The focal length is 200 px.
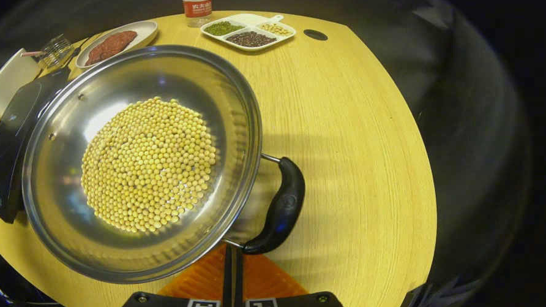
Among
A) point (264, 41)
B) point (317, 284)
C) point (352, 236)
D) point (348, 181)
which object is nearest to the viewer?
point (317, 284)

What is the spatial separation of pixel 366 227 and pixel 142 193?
24.7cm

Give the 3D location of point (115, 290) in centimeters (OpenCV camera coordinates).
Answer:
(-16.1, 17.3, 11.0)

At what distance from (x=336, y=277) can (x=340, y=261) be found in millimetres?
20

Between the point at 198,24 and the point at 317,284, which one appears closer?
the point at 317,284

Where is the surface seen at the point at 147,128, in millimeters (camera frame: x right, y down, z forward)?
(-143, -35, 193)

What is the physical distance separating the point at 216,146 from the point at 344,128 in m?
0.166

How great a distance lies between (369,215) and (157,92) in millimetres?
308

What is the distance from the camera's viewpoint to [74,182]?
143mm

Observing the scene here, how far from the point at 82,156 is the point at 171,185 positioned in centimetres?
14.2

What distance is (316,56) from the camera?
0.324m

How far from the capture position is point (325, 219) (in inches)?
7.56

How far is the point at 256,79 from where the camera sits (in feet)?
0.890

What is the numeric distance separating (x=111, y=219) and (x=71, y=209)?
0.198 feet

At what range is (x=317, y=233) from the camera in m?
0.184

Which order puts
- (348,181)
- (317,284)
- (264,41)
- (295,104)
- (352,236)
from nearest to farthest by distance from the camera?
(317,284) → (352,236) → (348,181) → (295,104) → (264,41)

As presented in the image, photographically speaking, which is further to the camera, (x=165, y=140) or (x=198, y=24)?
(x=198, y=24)

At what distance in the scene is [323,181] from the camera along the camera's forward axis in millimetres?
211

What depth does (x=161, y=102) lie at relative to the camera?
0.684 ft

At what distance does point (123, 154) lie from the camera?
174 mm

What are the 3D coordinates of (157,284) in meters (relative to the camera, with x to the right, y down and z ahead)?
(-0.107, 0.149, 0.129)

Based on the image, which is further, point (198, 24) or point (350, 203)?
point (198, 24)

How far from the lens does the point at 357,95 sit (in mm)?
287
